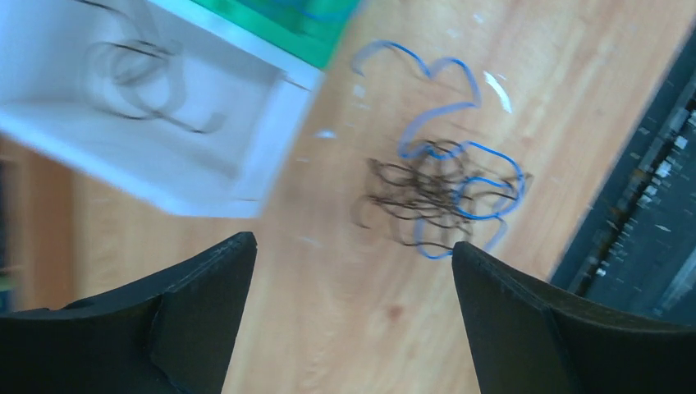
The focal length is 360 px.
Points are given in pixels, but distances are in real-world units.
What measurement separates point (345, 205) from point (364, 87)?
9.7 cm

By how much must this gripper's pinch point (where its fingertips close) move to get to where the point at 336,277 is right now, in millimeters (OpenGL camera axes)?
(-16, -50, -171)

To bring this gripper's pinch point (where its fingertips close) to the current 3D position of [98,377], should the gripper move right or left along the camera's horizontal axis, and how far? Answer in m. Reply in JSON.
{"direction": "left", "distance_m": 0.044}

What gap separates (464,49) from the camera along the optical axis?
26.4 centimetres

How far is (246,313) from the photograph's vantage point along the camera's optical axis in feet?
1.098

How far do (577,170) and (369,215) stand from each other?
0.569 feet

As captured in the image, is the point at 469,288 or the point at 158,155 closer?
the point at 469,288

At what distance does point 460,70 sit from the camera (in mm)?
268

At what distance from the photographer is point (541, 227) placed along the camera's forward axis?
0.301 meters

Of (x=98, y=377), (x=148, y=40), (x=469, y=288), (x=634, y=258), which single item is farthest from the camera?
(x=634, y=258)

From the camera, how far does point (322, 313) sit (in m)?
0.332

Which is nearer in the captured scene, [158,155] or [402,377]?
[158,155]

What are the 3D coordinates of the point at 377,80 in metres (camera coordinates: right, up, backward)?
(0.018, 0.092, -0.273)

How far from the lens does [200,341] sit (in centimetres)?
9.9

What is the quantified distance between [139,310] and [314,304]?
0.268m

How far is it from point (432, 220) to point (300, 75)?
0.158m

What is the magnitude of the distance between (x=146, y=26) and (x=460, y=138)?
0.834 feet

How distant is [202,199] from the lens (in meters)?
0.238

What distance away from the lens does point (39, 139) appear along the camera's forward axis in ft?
0.705

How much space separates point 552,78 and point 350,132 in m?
0.160

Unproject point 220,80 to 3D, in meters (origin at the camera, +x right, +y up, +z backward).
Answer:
(-0.104, 0.093, -0.273)

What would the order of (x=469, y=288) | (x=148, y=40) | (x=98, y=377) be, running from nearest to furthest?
(x=98, y=377) → (x=469, y=288) → (x=148, y=40)

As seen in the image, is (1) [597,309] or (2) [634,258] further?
(2) [634,258]

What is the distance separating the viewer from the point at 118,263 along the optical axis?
1.064ft

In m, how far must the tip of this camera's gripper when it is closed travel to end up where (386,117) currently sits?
0.158

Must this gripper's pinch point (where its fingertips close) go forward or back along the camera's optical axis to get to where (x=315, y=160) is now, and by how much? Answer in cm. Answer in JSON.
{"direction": "forward", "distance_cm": 14.2}

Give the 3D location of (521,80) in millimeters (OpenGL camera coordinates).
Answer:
(128, 91, -269)
